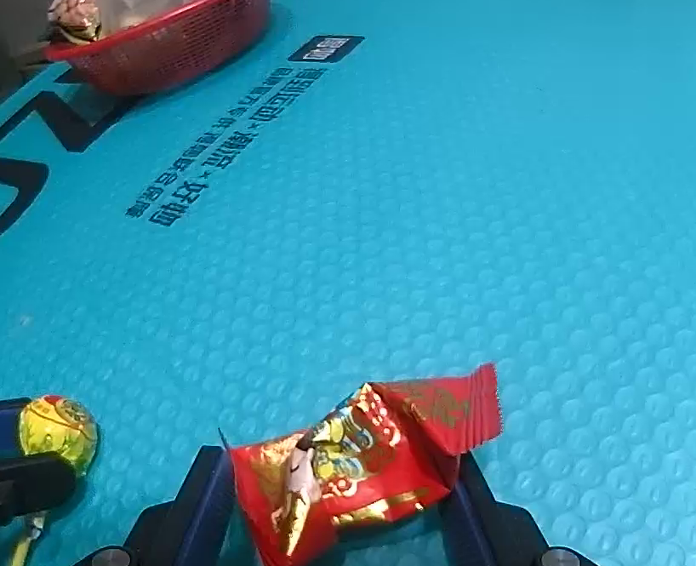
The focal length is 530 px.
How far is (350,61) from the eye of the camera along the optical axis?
0.285 metres

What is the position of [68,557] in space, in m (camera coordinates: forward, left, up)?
(0.129, 0.086, -0.083)

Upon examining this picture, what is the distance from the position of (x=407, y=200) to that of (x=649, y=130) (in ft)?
0.367

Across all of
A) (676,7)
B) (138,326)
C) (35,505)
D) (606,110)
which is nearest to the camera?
(35,505)

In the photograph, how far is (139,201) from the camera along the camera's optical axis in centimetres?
23.8

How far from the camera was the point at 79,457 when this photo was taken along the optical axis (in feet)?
0.454

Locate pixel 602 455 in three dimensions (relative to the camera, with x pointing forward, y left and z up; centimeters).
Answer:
(11.7, -6.5, -4.3)

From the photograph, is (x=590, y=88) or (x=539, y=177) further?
(x=590, y=88)

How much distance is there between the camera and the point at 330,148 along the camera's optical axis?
0.229 meters

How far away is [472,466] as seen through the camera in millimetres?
103

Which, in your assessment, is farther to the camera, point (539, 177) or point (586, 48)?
point (586, 48)

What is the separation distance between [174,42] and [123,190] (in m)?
0.101

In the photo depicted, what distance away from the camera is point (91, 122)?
0.323 metres

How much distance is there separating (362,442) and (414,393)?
0.050 feet

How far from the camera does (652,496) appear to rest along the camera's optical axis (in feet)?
0.349

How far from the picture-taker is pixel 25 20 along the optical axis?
0.921 metres

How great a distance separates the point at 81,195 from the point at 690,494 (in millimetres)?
296

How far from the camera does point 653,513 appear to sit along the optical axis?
0.104 metres

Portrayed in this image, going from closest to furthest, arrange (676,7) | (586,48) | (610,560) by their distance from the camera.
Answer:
(610,560), (586,48), (676,7)

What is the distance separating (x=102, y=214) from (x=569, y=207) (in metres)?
0.210

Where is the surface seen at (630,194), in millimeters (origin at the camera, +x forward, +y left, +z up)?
(170, -103, 34)

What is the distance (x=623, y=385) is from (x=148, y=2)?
0.293 m

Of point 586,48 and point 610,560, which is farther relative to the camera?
point 586,48
